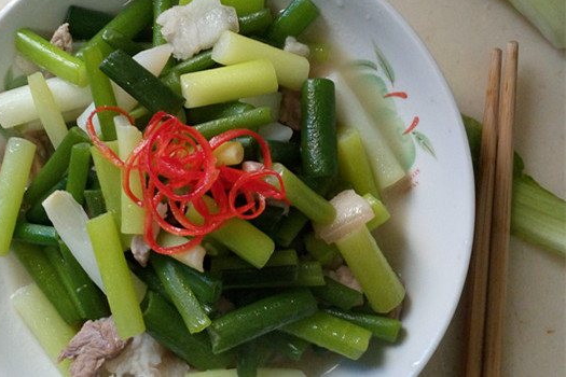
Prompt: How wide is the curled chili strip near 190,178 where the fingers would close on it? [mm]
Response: roughly 45 mm

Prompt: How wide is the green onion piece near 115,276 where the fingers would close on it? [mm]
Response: roughly 11 mm

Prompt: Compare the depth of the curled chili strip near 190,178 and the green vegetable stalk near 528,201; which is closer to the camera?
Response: the curled chili strip

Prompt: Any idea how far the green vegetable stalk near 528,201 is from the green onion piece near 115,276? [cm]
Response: roughly 18.2 cm

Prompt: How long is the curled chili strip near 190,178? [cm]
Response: roughly 7.2 cm

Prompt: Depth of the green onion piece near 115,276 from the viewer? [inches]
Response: roughly 14.1 in

